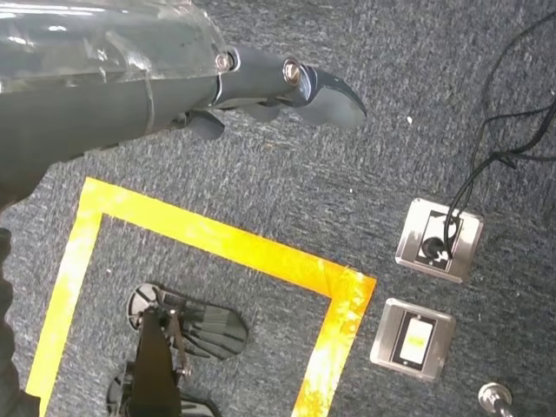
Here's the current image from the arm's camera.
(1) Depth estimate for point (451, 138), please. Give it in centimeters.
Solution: 62.1 cm or so.
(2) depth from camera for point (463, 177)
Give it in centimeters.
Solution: Depth: 61.9 cm.
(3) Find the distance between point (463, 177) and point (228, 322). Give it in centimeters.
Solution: Estimated: 47.2 cm.
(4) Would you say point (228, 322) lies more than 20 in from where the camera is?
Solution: Yes.
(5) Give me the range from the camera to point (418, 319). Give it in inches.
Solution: About 24.7 in from the camera.
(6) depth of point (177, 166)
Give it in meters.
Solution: The camera is 0.702 m from point (177, 166).
